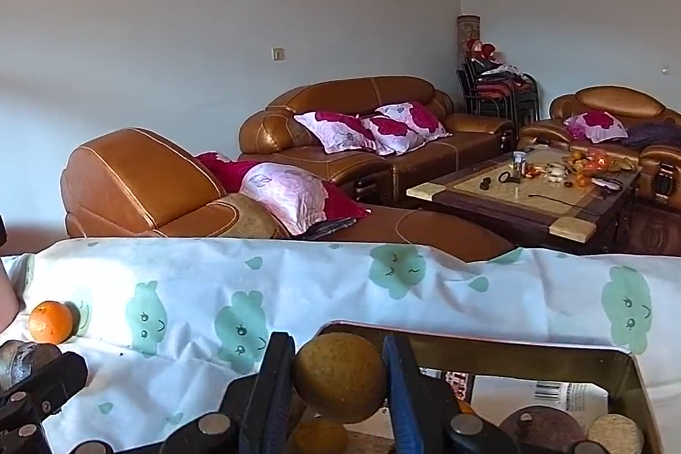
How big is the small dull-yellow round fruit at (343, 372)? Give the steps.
Actual size ≈ 2.5 cm
Edge pixels: (312, 408), (370, 343)
Size in pixels = √((370 - 312)² + (408 - 343)²) = 87 px
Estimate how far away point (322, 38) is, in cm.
296.8
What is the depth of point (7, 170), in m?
1.73
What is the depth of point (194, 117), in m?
2.46
